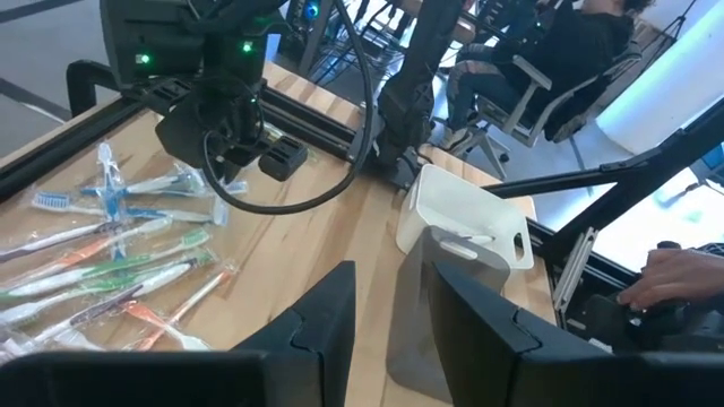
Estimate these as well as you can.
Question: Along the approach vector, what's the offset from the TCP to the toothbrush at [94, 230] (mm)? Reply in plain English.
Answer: Counting only the direction the gripper points, the toothbrush at [94, 230] is ahead of the jaw tips by 251 mm.

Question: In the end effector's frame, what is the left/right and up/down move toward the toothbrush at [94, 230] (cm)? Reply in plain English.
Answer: The alignment correction needed for the toothbrush at [94, 230] in gripper coordinates is 29.4 cm left and 9.7 cm down.

